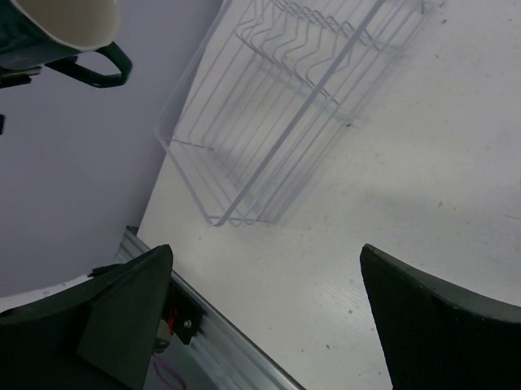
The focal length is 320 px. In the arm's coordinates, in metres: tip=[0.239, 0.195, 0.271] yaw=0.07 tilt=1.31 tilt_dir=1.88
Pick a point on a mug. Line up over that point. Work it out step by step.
Mug: pixel (45, 32)
Spot straight below the gripper: (434, 279)
Offset right in the picture: about -0.094 m
Offset up in the picture: about 0.123 m
Picture right, in the arm's axes = (cos(yaw), sin(yaw)) = (cos(0.07), sin(0.07)) = (0.998, 0.070)
Picture up, in the arm's axes = (-sin(yaw), cos(yaw)) = (-0.070, 0.998)
Move = offset right * picture right + offset up * picture up = -0.094 * (0.998, 0.070) + 0.123 * (-0.070, 0.998) = (-0.102, 0.116) m
Goal = tip + move = (0.239, 0.195) + (-0.102, 0.116) = (0.137, 0.311) m
Distance to move = sqrt((-0.102)^2 + 0.116^2) = 0.154 m
Lined up already (within 0.02 m)? 0.154 >= 0.02, so no
